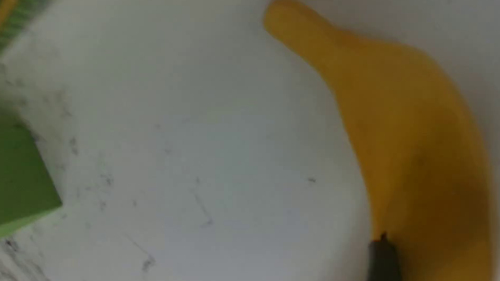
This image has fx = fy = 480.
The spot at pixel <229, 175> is 0.0 cm above the tabletop.
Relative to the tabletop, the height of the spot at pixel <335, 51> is 1.8 cm.
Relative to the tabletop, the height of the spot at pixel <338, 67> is 1.8 cm.
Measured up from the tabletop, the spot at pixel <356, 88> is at 1.8 cm.
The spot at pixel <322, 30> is 1.5 cm above the tabletop.
